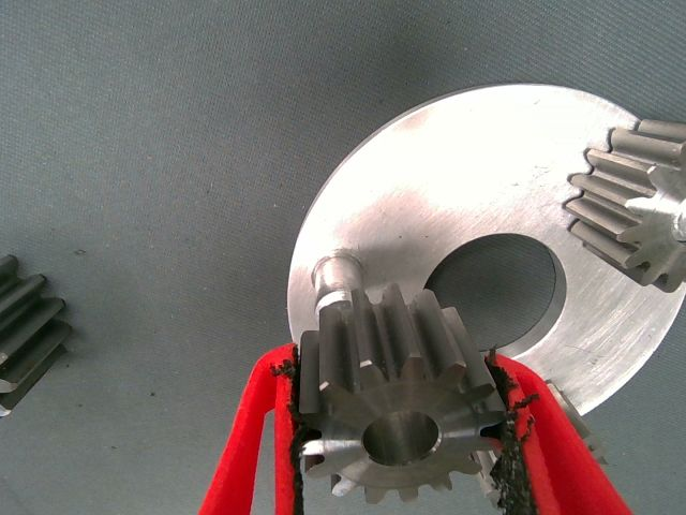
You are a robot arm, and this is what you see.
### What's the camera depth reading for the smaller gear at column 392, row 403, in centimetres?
7.6 centimetres

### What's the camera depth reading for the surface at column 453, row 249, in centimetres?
14.1 centimetres

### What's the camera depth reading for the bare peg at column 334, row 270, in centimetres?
12.2 centimetres

